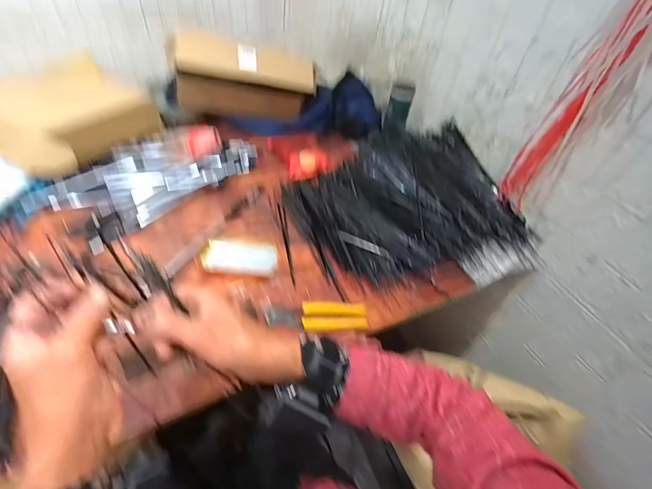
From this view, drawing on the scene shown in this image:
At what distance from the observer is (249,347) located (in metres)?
0.293

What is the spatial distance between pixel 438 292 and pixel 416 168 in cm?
28.3

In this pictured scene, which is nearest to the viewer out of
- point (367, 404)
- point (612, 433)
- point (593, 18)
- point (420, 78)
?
point (367, 404)

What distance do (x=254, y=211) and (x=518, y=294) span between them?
2.261ft

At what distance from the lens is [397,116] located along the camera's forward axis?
83.0cm

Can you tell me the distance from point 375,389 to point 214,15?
190.3 cm

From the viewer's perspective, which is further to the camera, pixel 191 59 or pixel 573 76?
pixel 191 59

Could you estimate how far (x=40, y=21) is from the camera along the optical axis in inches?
54.84

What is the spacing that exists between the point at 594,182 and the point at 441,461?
1.894ft

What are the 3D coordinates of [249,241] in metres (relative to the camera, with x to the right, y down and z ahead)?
(-0.150, -0.006, 0.636)

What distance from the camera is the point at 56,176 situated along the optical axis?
0.668 m

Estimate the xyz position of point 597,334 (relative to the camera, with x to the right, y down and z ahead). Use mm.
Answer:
(571, 189, 682)

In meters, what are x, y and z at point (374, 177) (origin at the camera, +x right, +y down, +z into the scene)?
(0.108, -0.147, 0.712)

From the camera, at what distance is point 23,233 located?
60.5 cm

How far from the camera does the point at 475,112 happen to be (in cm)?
76.1

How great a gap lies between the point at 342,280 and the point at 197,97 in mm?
620

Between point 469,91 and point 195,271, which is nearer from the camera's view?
point 195,271

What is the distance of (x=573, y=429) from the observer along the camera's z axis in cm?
66.4

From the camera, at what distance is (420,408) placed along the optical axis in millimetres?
321

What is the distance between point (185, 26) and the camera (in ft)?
5.209

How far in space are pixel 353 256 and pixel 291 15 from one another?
1.361m

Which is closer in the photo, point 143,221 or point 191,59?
point 143,221

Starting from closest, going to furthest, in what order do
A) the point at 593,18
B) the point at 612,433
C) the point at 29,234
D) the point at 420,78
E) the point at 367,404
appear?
the point at 367,404 → the point at 593,18 → the point at 29,234 → the point at 612,433 → the point at 420,78
